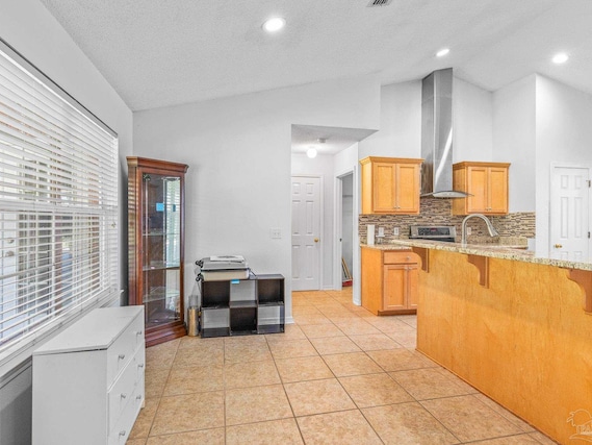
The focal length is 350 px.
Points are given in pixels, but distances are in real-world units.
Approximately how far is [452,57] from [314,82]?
77.7 inches

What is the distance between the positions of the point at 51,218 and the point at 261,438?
1808 mm

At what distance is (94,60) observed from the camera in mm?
2557

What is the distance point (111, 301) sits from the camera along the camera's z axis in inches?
119

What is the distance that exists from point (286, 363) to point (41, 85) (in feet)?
8.76

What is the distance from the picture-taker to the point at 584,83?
201 inches

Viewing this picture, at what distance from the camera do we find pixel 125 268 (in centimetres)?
350

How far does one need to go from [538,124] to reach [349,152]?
2.69 meters

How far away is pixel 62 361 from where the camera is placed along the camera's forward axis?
5.11 feet

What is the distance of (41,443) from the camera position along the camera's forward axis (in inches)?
60.2

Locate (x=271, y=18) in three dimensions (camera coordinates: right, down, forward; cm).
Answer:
(-18, -146, 247)

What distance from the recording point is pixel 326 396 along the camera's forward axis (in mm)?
2465

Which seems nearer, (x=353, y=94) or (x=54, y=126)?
(x=54, y=126)

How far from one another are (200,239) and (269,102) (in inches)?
70.7

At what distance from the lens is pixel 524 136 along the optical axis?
5.11 m

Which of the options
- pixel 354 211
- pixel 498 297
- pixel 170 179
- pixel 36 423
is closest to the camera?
pixel 36 423

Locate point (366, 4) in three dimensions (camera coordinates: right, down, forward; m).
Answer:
(0.53, -1.64, 2.61)

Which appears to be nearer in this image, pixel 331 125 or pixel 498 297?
pixel 498 297

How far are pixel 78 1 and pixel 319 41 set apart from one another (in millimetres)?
1859

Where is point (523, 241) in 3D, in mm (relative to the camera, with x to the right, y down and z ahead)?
(3316, 273, 5059)

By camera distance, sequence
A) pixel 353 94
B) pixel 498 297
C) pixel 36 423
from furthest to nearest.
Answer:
pixel 353 94, pixel 498 297, pixel 36 423

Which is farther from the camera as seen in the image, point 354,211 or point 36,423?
point 354,211

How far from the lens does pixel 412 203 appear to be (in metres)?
4.94
